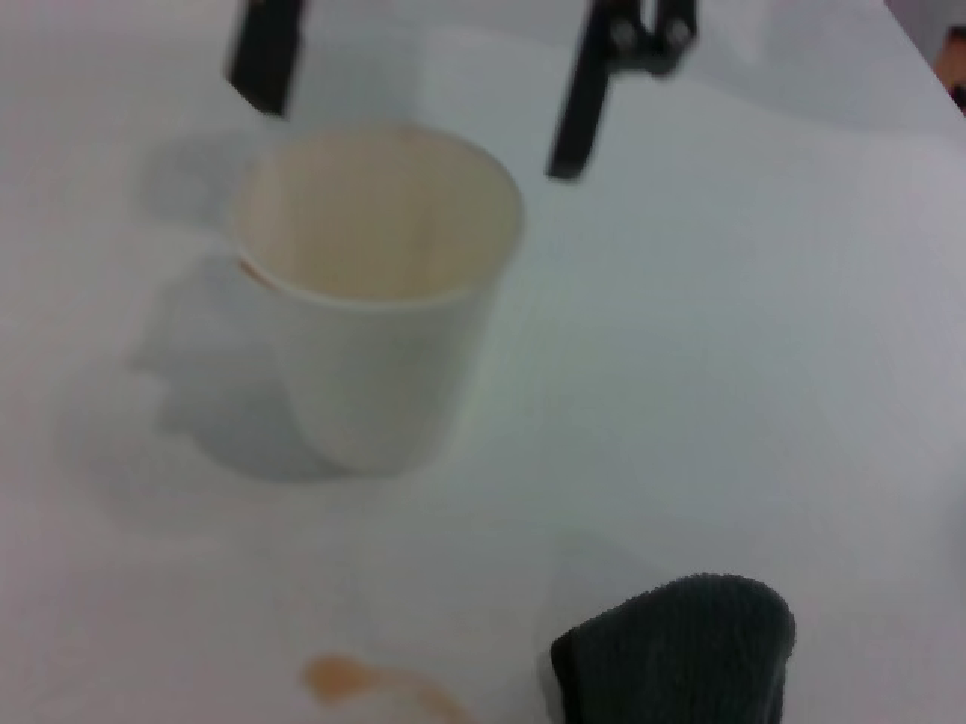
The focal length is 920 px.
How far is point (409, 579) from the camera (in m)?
0.248
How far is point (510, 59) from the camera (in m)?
0.422
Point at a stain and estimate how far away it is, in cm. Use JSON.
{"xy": [340, 679], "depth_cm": 23.0}
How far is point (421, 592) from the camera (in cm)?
24.6
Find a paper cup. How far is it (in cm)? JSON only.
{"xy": [378, 234], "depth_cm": 25.2}
